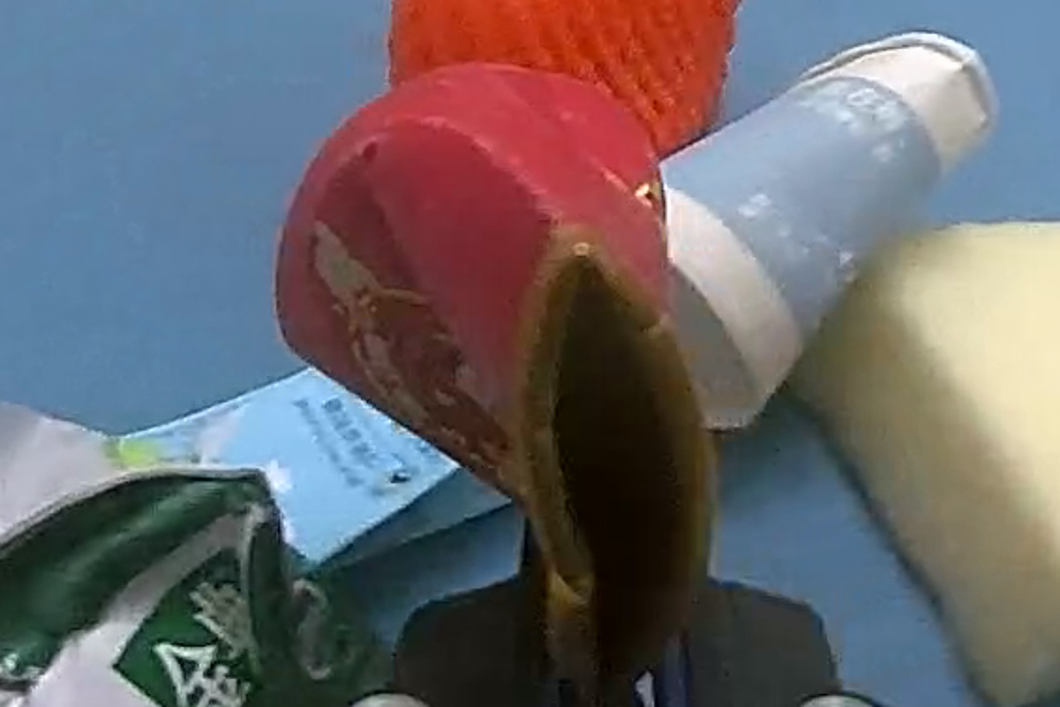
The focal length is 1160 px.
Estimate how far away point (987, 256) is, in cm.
22.4
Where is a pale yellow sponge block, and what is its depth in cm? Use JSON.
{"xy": [1055, 425], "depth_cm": 18.8}
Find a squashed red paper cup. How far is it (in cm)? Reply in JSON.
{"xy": [472, 294], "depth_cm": 8.7}
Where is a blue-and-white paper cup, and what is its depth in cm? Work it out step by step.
Position in the image: (810, 200)
Edge pixels: (716, 132), (869, 259)
Size in pixels = sqrt((869 - 716)^2 + (259 - 132)^2) = 199 px
Real size ≈ 3.6 cm
Distance from the camera = focal length * real size / size in pixels = 1160 * 3.6 / 199 = 21.0 cm
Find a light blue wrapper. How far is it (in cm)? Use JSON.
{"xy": [322, 463], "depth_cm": 19.5}
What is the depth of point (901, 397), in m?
0.201
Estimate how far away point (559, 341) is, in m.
0.075
